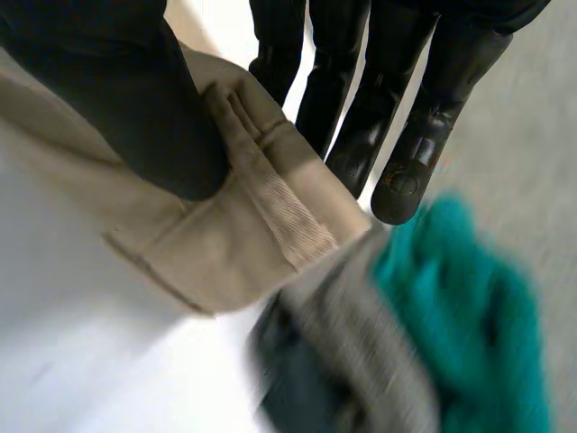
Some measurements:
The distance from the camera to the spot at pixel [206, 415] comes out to 20.5 centimeters.
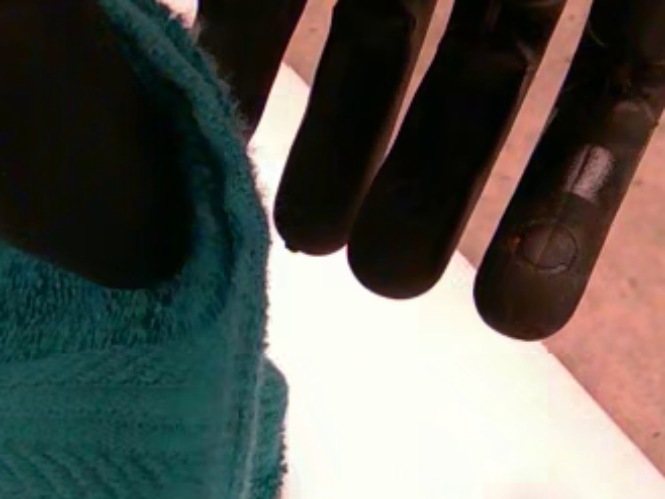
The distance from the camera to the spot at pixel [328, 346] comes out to 40.0 centimeters.
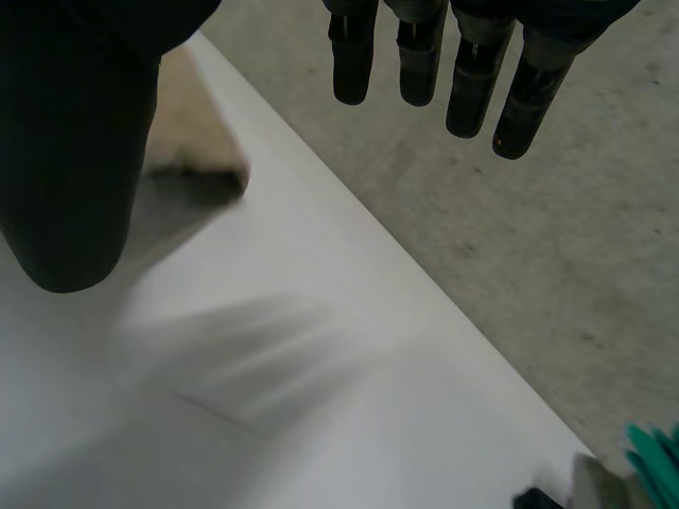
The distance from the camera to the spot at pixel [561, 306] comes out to 58.6 centimeters.
